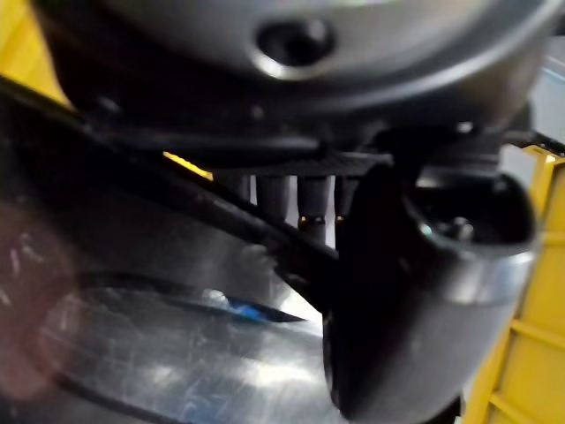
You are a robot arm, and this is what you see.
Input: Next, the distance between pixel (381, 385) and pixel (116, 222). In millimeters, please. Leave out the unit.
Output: 84
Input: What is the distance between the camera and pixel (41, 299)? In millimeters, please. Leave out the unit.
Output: 77
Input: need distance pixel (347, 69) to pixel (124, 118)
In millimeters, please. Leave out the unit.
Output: 43
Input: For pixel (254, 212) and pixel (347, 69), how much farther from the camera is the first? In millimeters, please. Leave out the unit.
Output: 40
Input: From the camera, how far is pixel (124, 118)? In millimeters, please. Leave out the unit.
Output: 51
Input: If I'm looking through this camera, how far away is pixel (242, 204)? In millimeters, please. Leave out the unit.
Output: 85
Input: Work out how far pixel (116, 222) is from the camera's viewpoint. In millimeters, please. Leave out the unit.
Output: 78
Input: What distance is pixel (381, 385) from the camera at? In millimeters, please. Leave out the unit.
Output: 59
